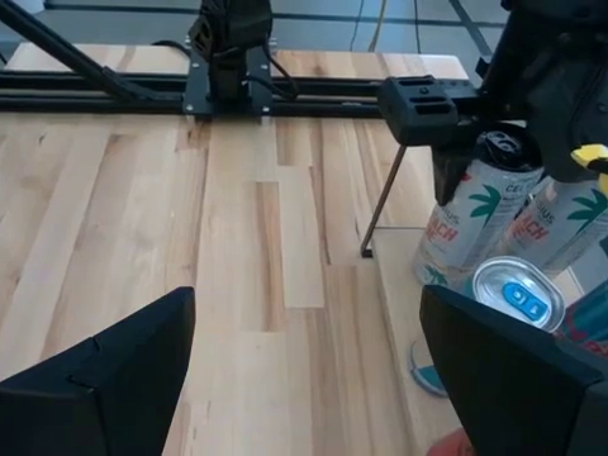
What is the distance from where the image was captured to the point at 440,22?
2.66 m

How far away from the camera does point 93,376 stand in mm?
58

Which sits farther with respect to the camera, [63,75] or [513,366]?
[63,75]

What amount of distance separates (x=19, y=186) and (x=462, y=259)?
504mm

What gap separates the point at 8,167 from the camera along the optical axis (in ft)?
1.62

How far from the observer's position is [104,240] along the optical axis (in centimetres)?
44.6

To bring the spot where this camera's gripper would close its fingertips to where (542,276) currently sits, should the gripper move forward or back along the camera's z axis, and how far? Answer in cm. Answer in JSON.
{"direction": "forward", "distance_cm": 14.8}

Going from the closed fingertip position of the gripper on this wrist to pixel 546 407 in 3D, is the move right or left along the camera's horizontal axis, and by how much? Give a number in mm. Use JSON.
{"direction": "right", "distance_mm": 36}

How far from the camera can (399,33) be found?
8.302 ft

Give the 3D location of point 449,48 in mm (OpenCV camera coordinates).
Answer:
(845, -1052, 2475)

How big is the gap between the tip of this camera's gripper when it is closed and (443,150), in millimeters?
217

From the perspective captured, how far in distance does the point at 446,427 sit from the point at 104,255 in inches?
14.56

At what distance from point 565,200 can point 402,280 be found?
0.491ft

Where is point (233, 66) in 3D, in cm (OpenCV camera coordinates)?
(-9.5, -21.6, 54.3)

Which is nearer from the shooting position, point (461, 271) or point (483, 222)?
point (483, 222)

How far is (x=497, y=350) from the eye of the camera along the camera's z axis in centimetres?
7.9

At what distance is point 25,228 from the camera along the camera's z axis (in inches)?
17.44

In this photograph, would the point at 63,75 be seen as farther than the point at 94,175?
Yes

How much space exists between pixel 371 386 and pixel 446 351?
1.024 feet

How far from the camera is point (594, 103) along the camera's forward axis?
0.23m

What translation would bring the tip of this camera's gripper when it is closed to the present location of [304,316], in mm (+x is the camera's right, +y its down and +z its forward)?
(-3, 70, 310)

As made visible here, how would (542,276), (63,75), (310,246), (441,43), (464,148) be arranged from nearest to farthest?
(542,276)
(464,148)
(310,246)
(63,75)
(441,43)

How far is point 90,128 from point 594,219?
0.58 m

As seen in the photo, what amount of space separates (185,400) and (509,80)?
0.35m

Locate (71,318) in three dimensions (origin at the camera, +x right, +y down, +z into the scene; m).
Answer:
(-0.230, 0.089, 0.387)

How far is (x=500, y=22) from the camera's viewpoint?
275.4 centimetres

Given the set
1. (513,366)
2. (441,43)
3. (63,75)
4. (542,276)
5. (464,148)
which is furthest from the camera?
(441,43)
